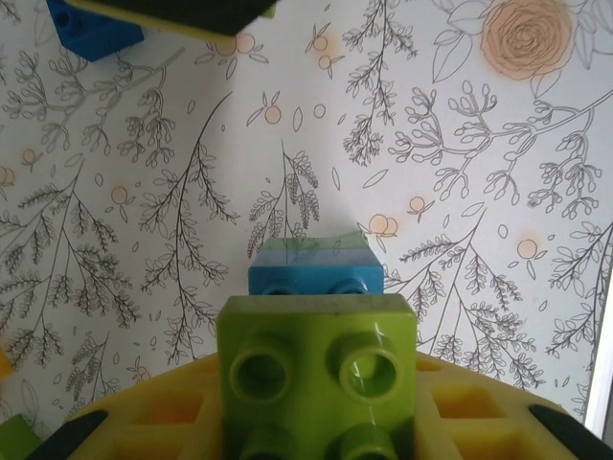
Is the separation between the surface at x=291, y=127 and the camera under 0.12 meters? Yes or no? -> no
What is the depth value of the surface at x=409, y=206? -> 0.177 meters
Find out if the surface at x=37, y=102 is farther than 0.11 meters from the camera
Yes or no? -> yes
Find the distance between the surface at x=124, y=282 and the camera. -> 0.195 meters
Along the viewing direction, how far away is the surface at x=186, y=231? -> 0.189 meters
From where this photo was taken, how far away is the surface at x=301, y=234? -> 0.183 meters
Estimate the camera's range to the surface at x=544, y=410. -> 0.061 meters
